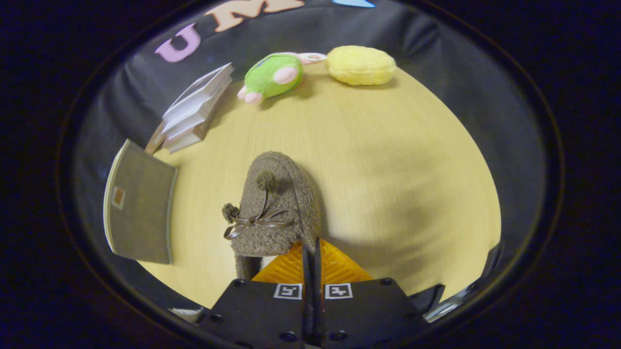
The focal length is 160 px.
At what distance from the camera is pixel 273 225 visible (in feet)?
0.428

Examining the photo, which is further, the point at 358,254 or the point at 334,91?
the point at 334,91

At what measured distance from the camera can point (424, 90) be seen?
0.265 m

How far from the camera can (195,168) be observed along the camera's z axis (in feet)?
0.948

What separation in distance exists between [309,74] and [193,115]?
323mm

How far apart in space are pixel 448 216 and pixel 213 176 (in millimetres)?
423

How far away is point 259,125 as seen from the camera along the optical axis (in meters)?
0.295

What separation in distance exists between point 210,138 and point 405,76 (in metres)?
0.552

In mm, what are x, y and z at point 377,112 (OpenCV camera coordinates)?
(119, -148, 259)

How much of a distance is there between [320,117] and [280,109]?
94 millimetres

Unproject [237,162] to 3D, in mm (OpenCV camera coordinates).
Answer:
(-142, -39, 270)

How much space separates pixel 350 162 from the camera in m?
0.233

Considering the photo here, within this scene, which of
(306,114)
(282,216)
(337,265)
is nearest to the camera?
(337,265)

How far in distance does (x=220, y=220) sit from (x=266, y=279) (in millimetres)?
201

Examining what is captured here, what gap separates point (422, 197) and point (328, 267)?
183mm

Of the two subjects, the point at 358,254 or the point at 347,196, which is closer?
the point at 358,254

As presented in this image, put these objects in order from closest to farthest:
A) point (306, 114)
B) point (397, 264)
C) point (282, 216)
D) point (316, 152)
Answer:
1. point (282, 216)
2. point (397, 264)
3. point (316, 152)
4. point (306, 114)

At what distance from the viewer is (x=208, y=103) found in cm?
29.0

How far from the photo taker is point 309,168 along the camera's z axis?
24.0cm

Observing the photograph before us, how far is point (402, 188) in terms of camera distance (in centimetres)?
20.4

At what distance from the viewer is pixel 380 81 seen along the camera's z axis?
26.7 cm

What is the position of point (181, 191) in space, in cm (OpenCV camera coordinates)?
(-30.9, 2.8, 27.5)

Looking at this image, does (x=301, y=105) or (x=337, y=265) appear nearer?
(x=337, y=265)
